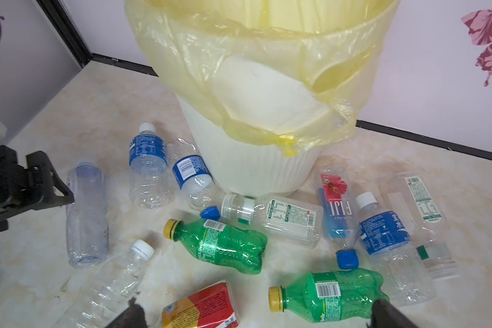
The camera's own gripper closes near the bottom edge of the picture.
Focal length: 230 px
Measured sideways from the fingers, the position of the green bottle at [330, 294] is 9.8 centimeters to the right.
For the fingertips to be even with the amber bottle at [199, 316], the arm must advance 13.0 centimeters.
The off-center distance of the amber bottle at [199, 316] from the gripper centerline is 7.1 centimeters to the left.
In the wrist camera image, the vertical offset of the amber bottle at [199, 316] from the gripper's pointing line is 18.8 centimeters down.
